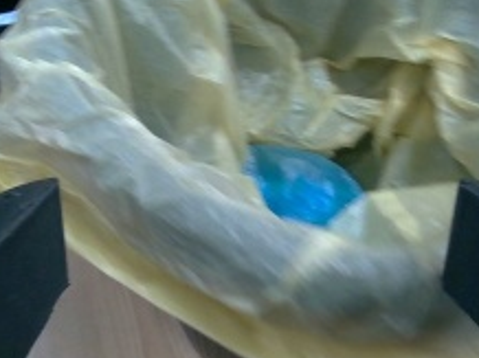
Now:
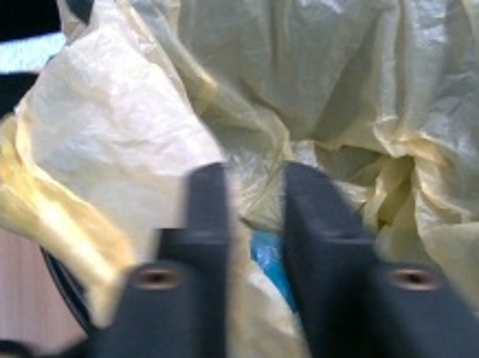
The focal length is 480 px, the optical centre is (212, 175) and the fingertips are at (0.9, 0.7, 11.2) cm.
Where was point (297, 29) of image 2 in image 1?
out of view
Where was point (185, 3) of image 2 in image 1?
out of view
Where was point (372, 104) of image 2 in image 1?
[387, 7]
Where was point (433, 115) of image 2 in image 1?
[455, 13]
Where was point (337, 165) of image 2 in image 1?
[348, 83]
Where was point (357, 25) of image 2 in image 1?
out of view
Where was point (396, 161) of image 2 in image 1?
[412, 69]
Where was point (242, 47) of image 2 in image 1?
out of view
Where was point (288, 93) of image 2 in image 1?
[298, 4]
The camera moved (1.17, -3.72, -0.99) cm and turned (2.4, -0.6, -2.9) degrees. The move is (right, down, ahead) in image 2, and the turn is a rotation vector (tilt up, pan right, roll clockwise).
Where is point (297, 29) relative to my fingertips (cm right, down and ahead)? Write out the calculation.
Match in image 1: out of view, so can't triangulate
Depth ~ 27.4 cm
Right of the camera = (x - centre x) * depth / focal length = (297 - 212) * 27.4 / 480 = 4.9 cm
Down from the camera = (y - centre y) * depth / focal length = (29 - 175) * 27.4 / 480 = -8.3 cm
From the fingertips = (right, down, depth) - fingertips = (4.9, -8.3, 27.4) - (0.9, 0.7, 11.2) = (4.0, -9.0, 16.2) cm
Between the fingers? no
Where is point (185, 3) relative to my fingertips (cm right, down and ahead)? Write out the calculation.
Match in image 1: out of view, so can't triangulate
Depth ~ 27.0 cm
Right of the camera = (x - centre x) * depth / focal length = (185 - 212) * 27.0 / 480 = -1.5 cm
Down from the camera = (y - centre y) * depth / focal length = (3 - 175) * 27.0 / 480 = -9.7 cm
From the fingertips = (right, down, depth) - fingertips = (-1.5, -9.7, 27.0) - (0.9, 0.7, 11.2) = (-2.4, -10.4, 15.8) cm
Between the fingers? no
